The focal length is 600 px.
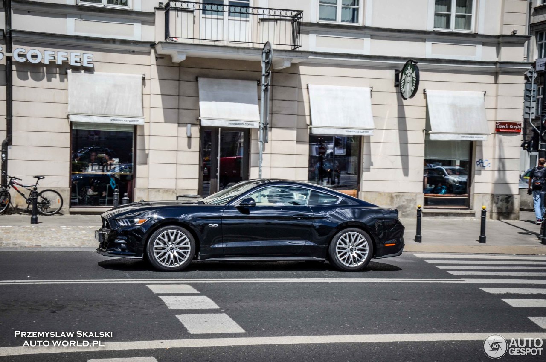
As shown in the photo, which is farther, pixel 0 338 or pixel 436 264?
pixel 436 264

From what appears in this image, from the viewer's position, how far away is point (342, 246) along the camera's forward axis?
31.8 ft

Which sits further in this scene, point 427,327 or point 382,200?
point 382,200

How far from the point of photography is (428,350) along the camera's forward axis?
566cm

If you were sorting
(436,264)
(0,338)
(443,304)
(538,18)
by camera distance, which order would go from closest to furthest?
1. (0,338)
2. (443,304)
3. (436,264)
4. (538,18)

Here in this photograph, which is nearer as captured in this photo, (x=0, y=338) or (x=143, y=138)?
(x=0, y=338)

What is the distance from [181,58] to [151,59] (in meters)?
1.03

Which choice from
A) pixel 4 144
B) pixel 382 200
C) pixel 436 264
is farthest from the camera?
pixel 382 200

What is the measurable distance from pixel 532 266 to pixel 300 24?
9581 mm

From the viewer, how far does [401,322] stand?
665cm

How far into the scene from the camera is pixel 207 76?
57.1ft

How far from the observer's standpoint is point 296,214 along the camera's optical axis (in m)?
9.48

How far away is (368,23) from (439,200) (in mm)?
6118

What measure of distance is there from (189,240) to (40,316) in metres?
3.04

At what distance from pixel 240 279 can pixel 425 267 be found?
374cm

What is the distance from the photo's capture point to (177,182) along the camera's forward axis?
681 inches

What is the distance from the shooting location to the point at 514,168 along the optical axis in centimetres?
1958

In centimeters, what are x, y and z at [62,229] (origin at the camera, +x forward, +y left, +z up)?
(1343, 471, -108)

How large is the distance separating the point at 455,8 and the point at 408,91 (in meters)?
3.68

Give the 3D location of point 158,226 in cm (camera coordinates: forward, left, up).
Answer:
(891, 169, -67)

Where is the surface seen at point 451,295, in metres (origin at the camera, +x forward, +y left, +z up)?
(8.21, -2.45, -1.57)

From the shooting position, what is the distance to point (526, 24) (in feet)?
64.7

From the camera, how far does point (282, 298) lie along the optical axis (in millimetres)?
7570
